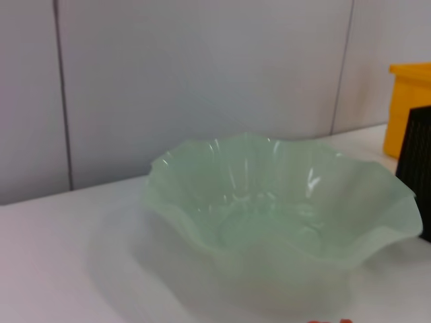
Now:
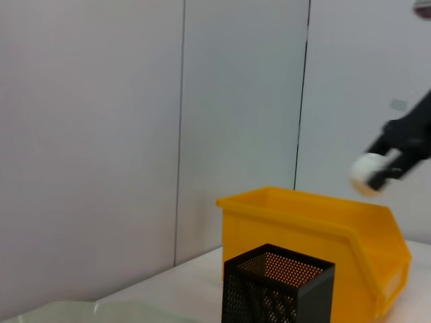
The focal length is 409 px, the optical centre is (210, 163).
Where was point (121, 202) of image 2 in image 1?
[291, 63]
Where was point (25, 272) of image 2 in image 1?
[209, 113]
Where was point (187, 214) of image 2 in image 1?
[350, 85]
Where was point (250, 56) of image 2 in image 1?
out of view
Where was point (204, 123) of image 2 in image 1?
out of view
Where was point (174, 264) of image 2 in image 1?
[331, 133]
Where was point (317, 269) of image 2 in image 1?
out of view
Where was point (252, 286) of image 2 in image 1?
out of view
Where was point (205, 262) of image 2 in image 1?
[363, 135]
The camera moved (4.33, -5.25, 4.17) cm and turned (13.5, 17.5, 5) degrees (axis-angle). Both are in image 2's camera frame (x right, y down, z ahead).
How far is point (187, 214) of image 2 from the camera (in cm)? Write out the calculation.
In image 1: (350, 85)
Lens distortion: small
Without the rotation = (350, 85) rotated by (-13.5, -17.5, -5) degrees = (216, 179)
Shift in y = 179 - 214 = -35 px
Pixels from centre = 179 - 163 = 16 px
Depth = (focal length × move down - pixels from centre × move ahead) / shift = (409 × (-5.25) - 16 × 4.17) / (-35) = (-2147.25 - 66.72) / (-35) = -2213.97 / (-35) = 63.3 cm
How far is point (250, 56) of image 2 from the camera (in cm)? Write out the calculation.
In image 1: out of view, so can't triangulate
Estimated depth ≈ 72.5 cm
